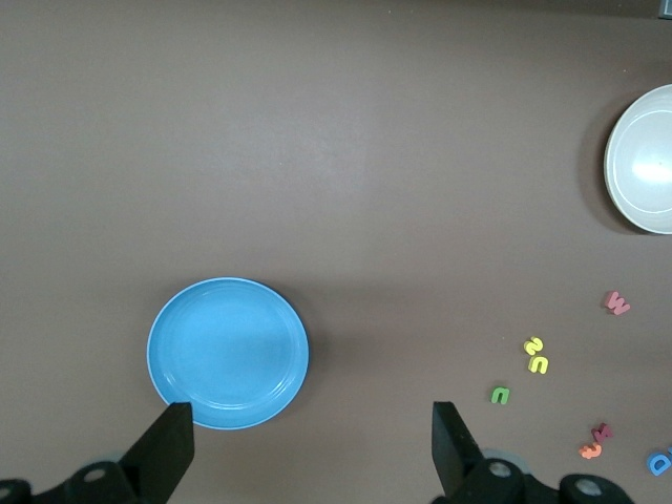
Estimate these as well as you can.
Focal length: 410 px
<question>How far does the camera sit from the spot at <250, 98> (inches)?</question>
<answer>I'd say 19.6 inches.</answer>
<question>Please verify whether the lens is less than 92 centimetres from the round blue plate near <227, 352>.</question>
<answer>Yep</answer>
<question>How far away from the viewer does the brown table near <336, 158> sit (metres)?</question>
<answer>Around 0.517 metres.</answer>
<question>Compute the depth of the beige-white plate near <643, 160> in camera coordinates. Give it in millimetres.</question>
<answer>I'd say 553 millimetres.</answer>
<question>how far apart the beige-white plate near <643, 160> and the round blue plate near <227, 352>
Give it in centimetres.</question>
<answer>roughly 61.9 centimetres</answer>
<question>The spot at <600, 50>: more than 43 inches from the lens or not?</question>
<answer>Nope</answer>
